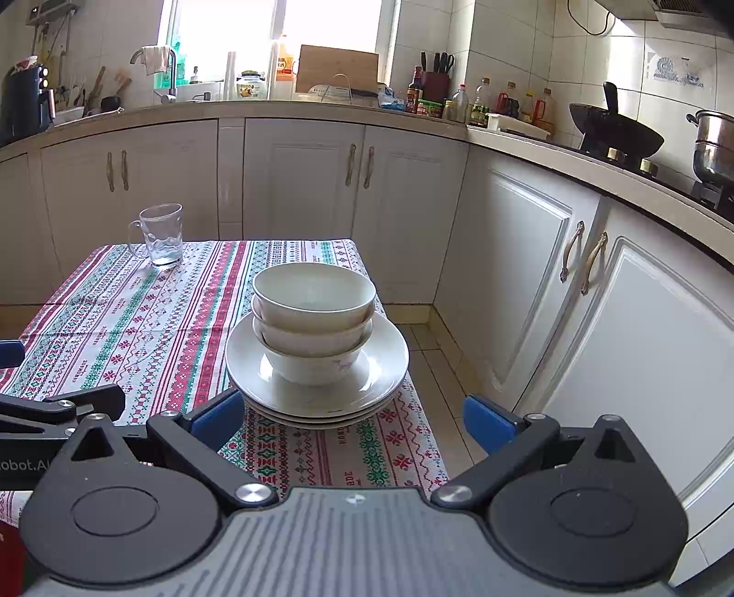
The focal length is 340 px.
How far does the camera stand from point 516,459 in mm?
69

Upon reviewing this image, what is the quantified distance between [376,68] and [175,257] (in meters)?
1.28

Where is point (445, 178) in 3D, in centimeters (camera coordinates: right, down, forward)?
(31.7, -47.7, 110.6)

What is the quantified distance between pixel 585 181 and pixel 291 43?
1.35 m

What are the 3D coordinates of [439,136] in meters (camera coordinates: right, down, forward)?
(0.276, -0.587, 0.992)

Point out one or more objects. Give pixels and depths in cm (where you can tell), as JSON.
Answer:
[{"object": "black wok", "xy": [615, 131], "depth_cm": 58.7}, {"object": "steel pot", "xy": [713, 146]}]

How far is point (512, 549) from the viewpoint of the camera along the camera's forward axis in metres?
0.04

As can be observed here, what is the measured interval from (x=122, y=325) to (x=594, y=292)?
0.84 metres

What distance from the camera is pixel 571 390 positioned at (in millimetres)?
647

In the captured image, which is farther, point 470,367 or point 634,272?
point 470,367

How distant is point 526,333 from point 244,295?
691 mm

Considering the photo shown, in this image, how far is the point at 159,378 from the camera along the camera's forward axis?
0.33m

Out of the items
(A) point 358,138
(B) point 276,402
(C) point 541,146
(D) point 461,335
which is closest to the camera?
(B) point 276,402

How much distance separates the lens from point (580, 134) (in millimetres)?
1011

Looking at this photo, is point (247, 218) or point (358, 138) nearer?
point (358, 138)

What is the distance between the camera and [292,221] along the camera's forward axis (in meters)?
1.12

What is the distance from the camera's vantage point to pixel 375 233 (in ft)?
3.93

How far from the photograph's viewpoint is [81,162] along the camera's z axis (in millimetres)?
818
